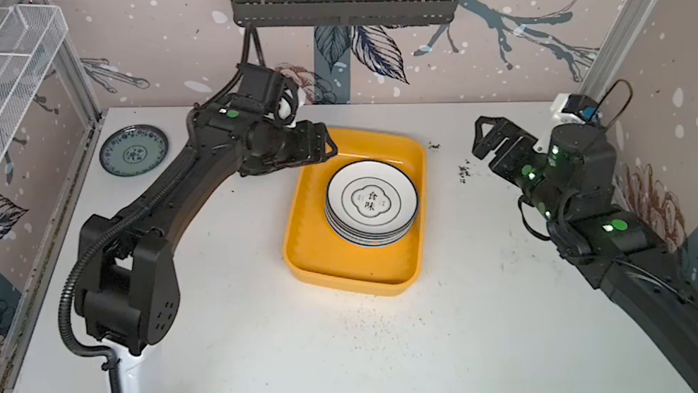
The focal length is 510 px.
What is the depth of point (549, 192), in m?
0.622
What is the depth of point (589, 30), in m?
1.105
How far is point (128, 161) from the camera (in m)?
1.131
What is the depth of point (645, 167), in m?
1.034
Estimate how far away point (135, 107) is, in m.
1.253
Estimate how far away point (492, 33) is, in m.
1.127
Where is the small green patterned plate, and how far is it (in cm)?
(135, 150), 115.1 cm
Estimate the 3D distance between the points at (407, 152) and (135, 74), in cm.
65.2
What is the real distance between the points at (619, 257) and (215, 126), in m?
0.479
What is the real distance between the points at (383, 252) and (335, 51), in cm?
46.8
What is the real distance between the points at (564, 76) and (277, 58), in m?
0.675
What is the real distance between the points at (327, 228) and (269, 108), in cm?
34.4
